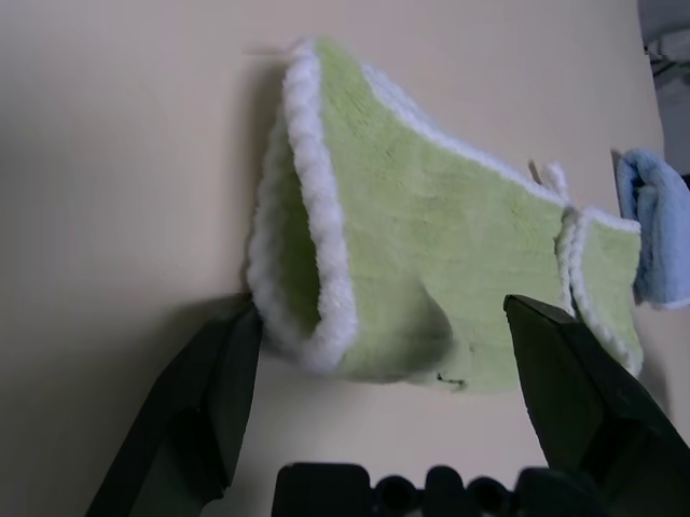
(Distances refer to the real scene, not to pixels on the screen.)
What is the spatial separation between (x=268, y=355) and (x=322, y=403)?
3.1cm

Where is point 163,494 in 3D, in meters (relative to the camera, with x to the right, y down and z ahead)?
(-0.029, 0.037, 0.067)

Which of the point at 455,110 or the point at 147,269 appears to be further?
the point at 455,110

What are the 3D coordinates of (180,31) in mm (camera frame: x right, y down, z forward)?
(-51, -72, 131)

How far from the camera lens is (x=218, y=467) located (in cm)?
8.3

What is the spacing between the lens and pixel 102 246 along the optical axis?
4.37 inches

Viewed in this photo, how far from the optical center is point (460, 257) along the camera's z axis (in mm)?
187

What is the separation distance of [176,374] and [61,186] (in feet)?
0.203

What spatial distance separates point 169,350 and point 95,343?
1.9 cm

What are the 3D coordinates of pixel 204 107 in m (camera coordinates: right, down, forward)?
(-0.045, -0.050, 0.135)

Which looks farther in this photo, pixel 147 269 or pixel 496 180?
pixel 496 180

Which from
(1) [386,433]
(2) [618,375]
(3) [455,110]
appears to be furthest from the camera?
(3) [455,110]

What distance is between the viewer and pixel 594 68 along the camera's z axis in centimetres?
47.8

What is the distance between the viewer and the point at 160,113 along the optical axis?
12.5 centimetres

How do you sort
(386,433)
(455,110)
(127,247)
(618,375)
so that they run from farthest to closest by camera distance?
(455,110), (386,433), (127,247), (618,375)

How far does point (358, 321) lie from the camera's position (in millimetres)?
116

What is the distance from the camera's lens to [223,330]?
94mm

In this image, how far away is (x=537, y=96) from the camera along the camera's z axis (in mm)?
347

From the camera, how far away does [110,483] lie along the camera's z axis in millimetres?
61

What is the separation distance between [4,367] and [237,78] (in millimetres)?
108

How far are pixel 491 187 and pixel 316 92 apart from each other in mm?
114

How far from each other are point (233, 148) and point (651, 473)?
0.440 feet
